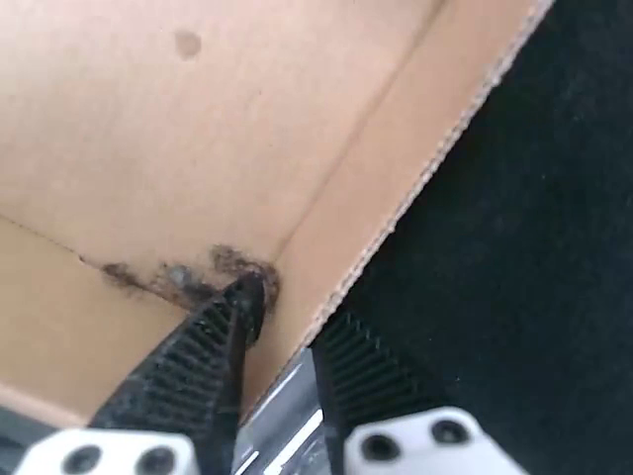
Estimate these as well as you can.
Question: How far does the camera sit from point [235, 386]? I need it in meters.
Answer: 0.101 m

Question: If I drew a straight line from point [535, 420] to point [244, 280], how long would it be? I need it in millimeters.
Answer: 117 mm

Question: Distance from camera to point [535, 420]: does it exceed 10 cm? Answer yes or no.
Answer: Yes

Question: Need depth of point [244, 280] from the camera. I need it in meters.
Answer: 0.127 m

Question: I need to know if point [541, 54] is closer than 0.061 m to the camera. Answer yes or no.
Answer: No

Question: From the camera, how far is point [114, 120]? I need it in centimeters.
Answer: 12.7 cm

